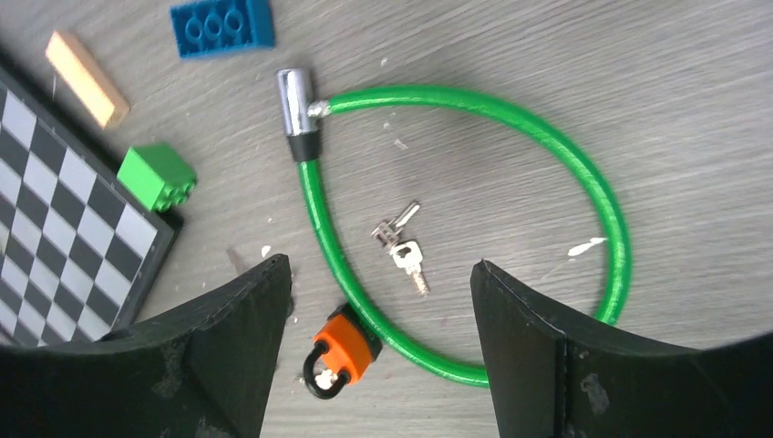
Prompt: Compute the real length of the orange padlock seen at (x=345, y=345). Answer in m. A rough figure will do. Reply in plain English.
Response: The estimate for the length of the orange padlock seen at (x=345, y=345) is 0.06m.

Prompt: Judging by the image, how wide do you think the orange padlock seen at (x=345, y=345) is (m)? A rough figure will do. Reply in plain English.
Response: Side to side, the width of the orange padlock seen at (x=345, y=345) is about 0.04m.

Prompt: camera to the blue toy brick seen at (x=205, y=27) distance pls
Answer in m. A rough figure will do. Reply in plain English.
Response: The camera depth at the blue toy brick seen at (x=205, y=27) is 0.25m.

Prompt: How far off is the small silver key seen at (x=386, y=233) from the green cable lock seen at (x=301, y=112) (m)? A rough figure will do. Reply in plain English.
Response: Taking depth into account, the green cable lock seen at (x=301, y=112) and the small silver key seen at (x=386, y=233) are 0.10m apart.

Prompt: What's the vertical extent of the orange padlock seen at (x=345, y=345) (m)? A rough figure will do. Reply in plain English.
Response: In this pose, the height of the orange padlock seen at (x=345, y=345) is 0.05m.

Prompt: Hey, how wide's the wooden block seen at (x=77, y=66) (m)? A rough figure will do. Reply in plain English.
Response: The true width of the wooden block seen at (x=77, y=66) is 0.03m.

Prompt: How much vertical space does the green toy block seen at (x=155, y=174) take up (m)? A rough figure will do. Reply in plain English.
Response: The green toy block seen at (x=155, y=174) rises 0.03m from the table.

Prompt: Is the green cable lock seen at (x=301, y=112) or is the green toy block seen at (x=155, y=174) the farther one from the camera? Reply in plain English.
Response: In terms of distance to the camera, between the green cable lock seen at (x=301, y=112) and the green toy block seen at (x=155, y=174) the larger belongs to the green toy block.

